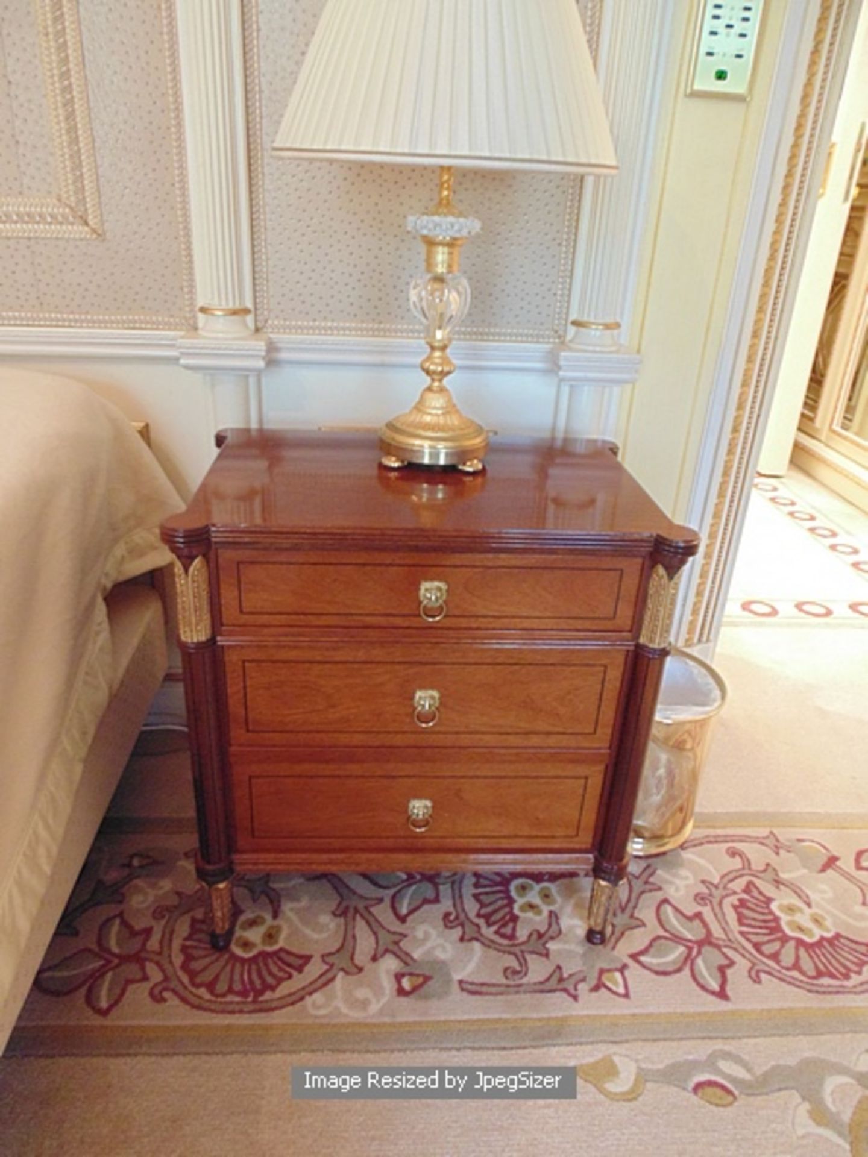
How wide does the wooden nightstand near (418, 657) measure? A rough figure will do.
57 centimetres.
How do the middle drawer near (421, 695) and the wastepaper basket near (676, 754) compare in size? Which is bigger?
The middle drawer.
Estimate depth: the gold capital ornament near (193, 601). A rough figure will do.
109 centimetres.
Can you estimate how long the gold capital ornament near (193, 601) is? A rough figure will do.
9 centimetres.
